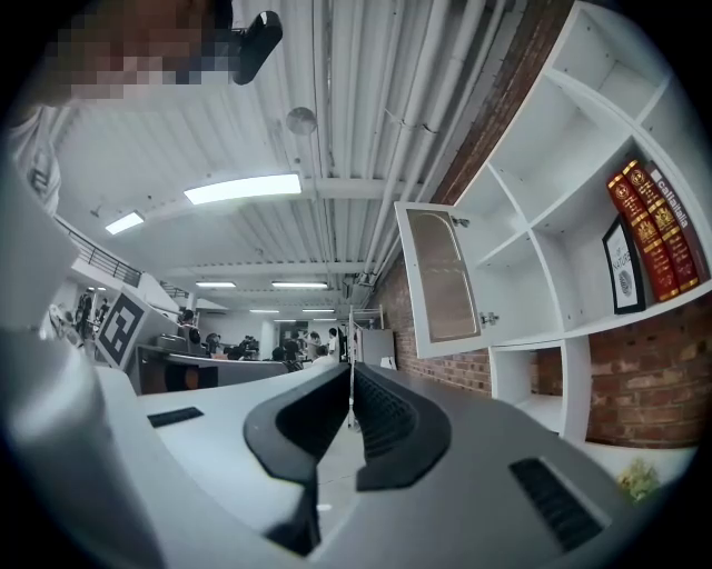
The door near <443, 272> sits 0.59 meters from the camera.
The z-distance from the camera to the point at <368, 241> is 2.74 meters.
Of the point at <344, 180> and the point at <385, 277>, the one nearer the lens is the point at <344, 180>.
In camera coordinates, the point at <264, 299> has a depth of 3.93 meters.
